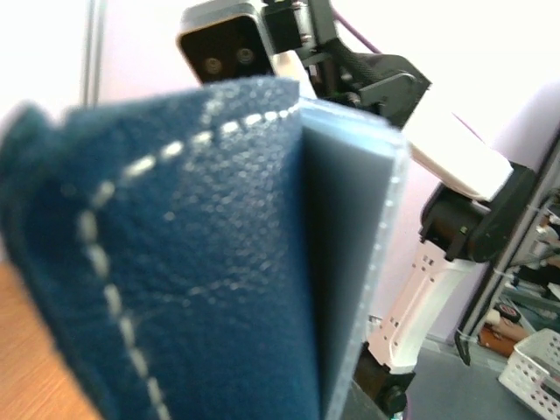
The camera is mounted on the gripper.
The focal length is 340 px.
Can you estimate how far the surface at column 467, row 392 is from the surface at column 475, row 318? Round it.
17 centimetres
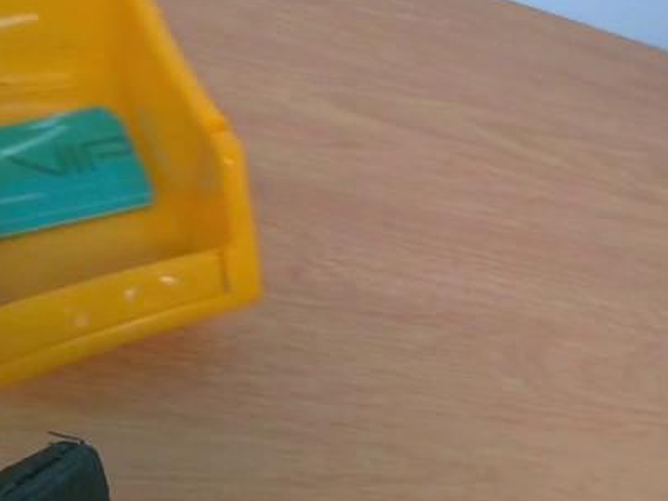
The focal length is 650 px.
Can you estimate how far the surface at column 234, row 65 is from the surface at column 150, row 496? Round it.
26 centimetres
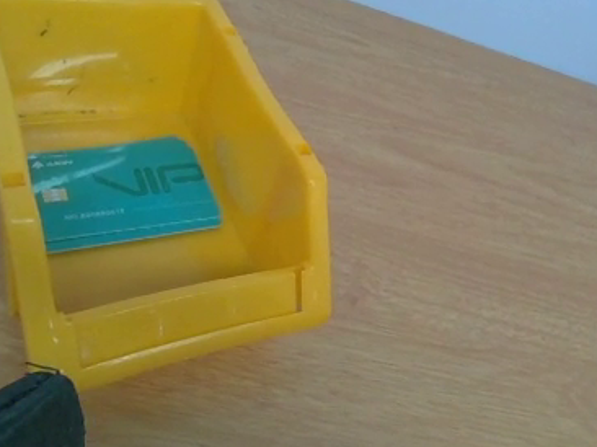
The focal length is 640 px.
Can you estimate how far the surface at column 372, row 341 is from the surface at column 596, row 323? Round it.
15 centimetres
